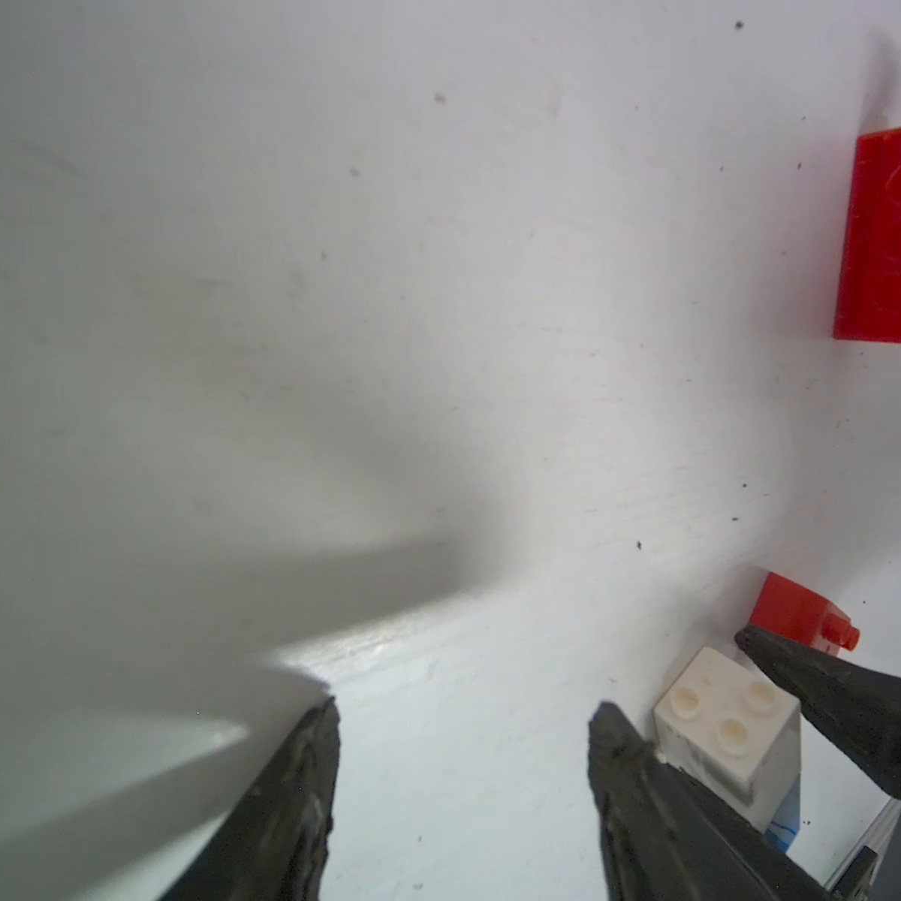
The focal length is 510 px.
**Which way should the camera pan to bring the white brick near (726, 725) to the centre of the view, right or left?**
Right.

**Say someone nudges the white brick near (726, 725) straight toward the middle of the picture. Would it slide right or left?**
Left.

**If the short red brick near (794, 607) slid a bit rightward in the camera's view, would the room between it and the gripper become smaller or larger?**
Larger.

